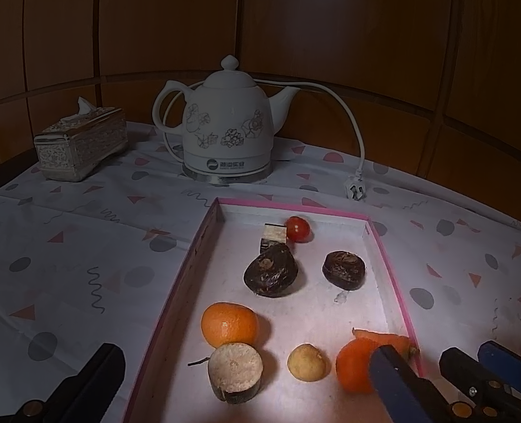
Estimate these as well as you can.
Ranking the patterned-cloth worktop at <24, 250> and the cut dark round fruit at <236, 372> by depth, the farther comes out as the patterned-cloth worktop.
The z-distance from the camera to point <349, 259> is 0.270 meters.
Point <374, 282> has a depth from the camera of 0.277 meters.
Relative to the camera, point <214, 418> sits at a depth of 0.150 meters.
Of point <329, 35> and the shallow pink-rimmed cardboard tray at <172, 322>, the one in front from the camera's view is the shallow pink-rimmed cardboard tray at <172, 322>.
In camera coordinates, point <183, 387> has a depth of 0.167 meters.
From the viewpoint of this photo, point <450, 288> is 0.286 meters away.
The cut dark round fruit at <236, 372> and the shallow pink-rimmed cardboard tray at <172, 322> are 0.074 meters apart.
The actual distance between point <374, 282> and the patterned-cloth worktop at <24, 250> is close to 0.412 meters.
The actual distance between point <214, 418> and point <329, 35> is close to 0.557 meters.
